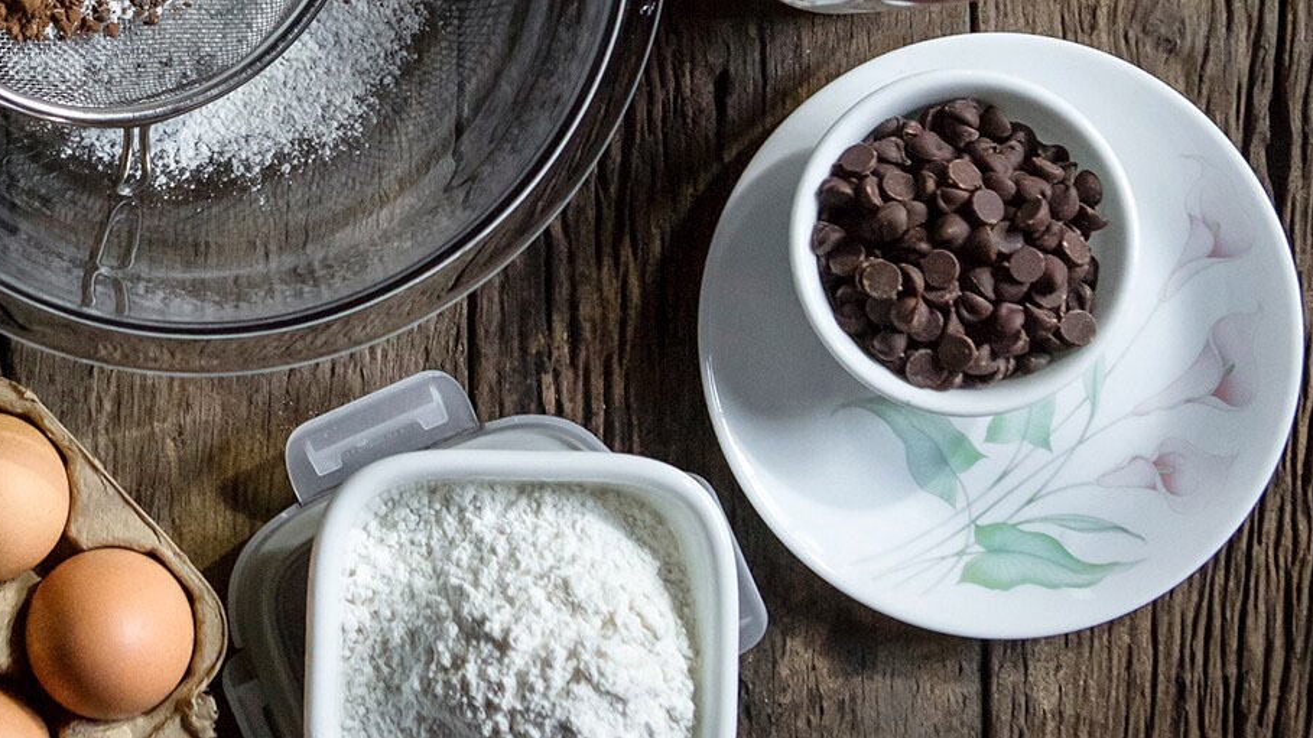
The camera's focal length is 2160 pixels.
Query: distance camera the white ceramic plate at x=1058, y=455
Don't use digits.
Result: Fifty-eight centimetres.
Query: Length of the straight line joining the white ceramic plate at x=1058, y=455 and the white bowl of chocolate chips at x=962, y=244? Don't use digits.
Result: Eight centimetres.
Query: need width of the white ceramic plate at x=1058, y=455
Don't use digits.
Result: Sixteen centimetres.
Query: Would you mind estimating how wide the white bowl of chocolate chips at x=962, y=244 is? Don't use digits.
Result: Nine centimetres.
